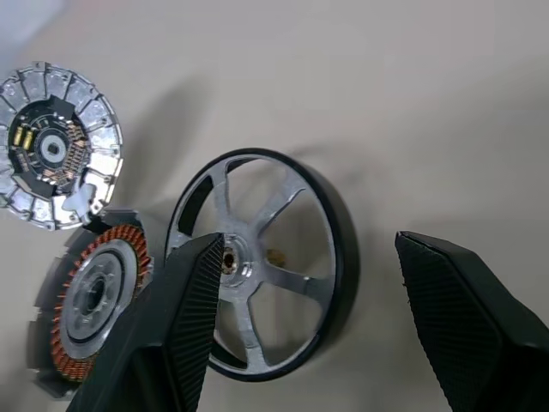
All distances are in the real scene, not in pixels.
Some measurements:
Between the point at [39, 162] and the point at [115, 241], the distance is 7.1 cm.
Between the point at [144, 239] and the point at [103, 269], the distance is 2.8 cm.
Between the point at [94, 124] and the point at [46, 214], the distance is 6.1 cm.
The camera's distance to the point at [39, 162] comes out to 19.5 cm.
